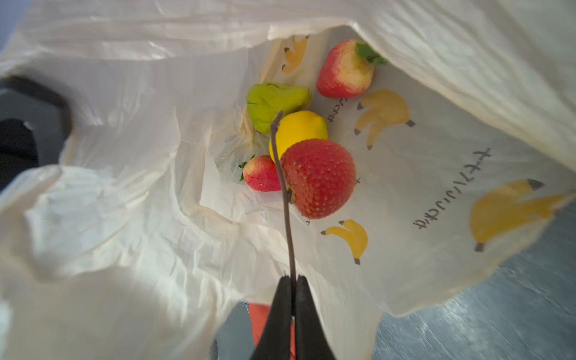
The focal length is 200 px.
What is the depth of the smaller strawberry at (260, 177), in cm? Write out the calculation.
Physical size ~ 4.5 cm
Edge pixels: (255, 156), (264, 191)
Size in the image = sqrt((264 - 255)**2 + (191 - 156)**2) = 36 px
Distance from the camera = focal length * physical size / size in the image = 200 * 4.5 / 36 = 25.0 cm
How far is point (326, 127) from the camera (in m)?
0.247
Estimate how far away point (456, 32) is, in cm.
6.2
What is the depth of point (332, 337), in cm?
25.3
